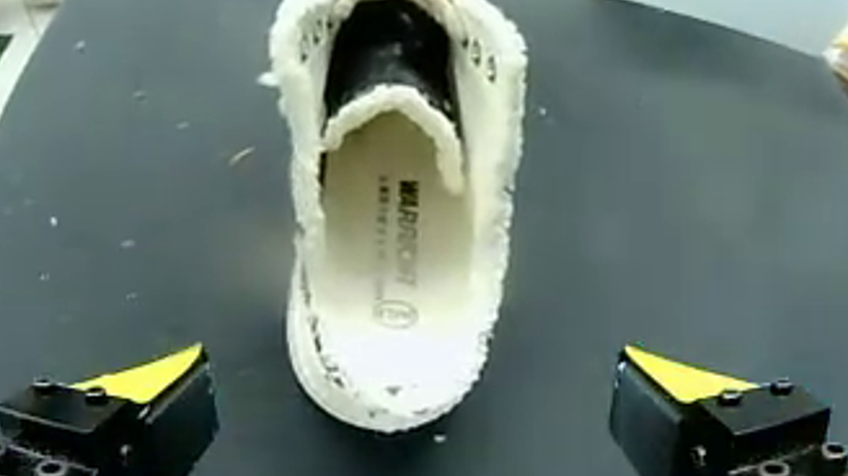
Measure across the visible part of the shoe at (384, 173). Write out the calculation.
Real size ≈ 7.7 cm
Endpoints: (292, 167), (514, 183)
Apparent size = √((514 − 292)² + (183 − 167)²) = 223 px
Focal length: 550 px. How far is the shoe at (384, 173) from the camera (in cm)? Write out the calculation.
Distance from the camera = focal length × real size / apparent size = 550 × 7.7 / 223 = 19.0 cm
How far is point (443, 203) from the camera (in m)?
0.225
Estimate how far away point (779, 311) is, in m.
0.263
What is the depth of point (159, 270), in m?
0.218
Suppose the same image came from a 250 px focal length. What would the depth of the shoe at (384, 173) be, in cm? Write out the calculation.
Distance from the camera = focal length × real size / apparent size = 250 × 7.7 / 223 = 8.6 cm
